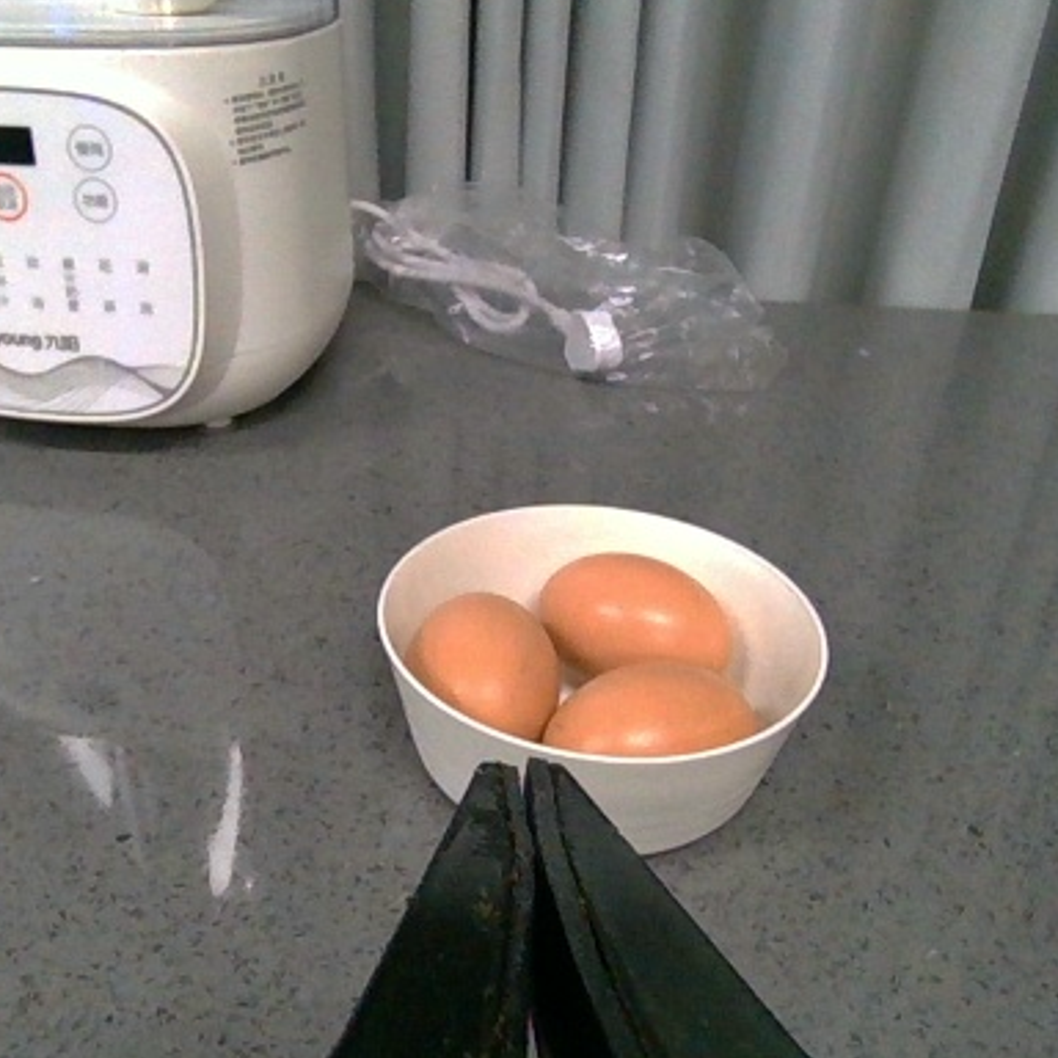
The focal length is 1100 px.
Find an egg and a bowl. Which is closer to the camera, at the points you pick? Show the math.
Egg: at (478, 651), depth: about 29.1 cm
Bowl: at (668, 797), depth: about 25.8 cm
Comparison: 25.8 < 29.1
Closer: bowl
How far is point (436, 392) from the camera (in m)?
0.55
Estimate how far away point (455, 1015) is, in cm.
6.8
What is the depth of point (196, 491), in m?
0.46
